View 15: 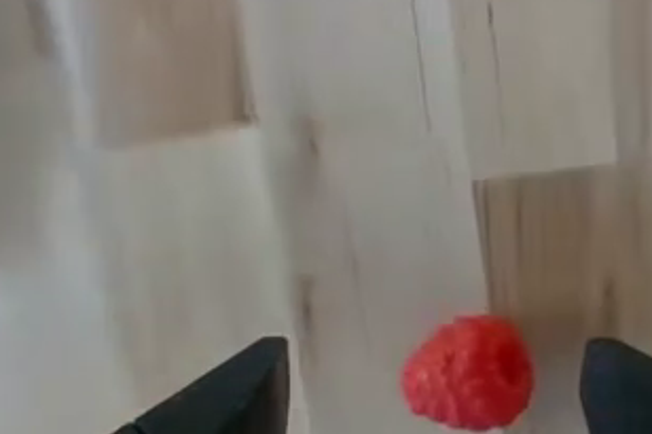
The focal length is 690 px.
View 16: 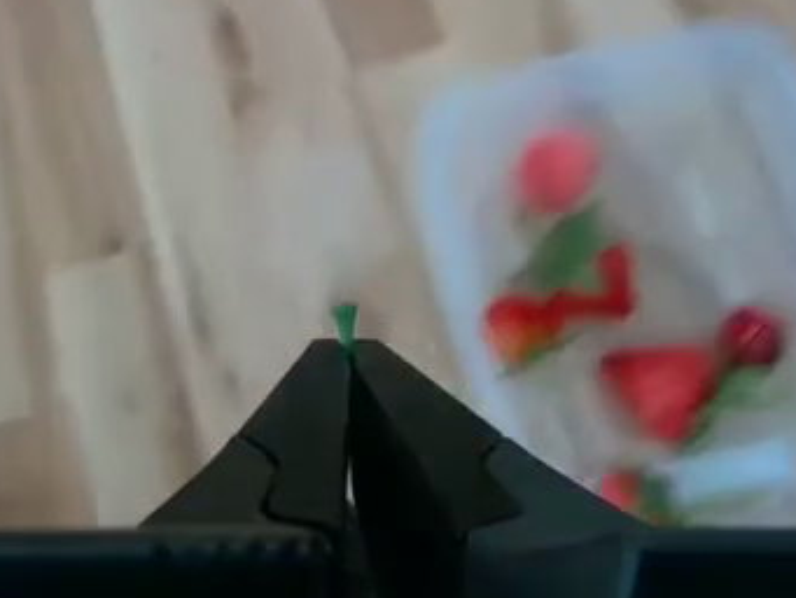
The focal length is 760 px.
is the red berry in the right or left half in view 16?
right
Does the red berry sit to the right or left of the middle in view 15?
right
